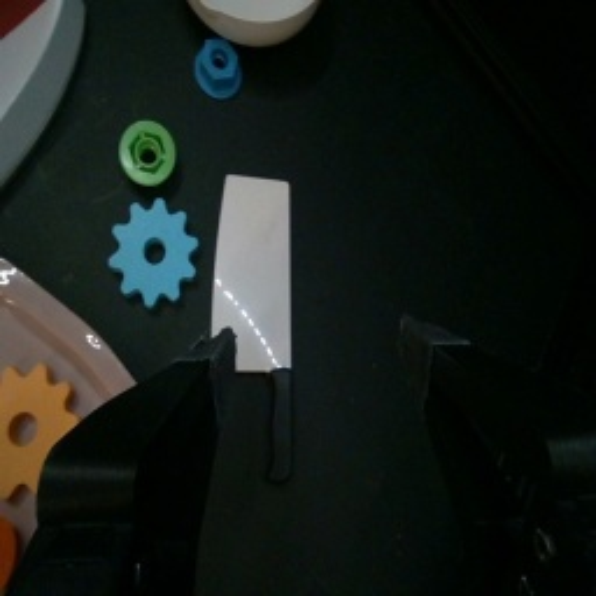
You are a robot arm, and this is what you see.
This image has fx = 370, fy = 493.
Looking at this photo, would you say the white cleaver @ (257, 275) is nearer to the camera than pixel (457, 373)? No
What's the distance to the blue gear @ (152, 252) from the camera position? 24.5 cm
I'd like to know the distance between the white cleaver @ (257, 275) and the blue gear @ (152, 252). 7.2 cm
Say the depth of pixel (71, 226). 23.6 cm
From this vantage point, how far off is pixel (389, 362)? 27.8 cm
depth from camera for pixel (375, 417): 26.8 cm
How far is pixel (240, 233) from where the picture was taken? 26.3 cm
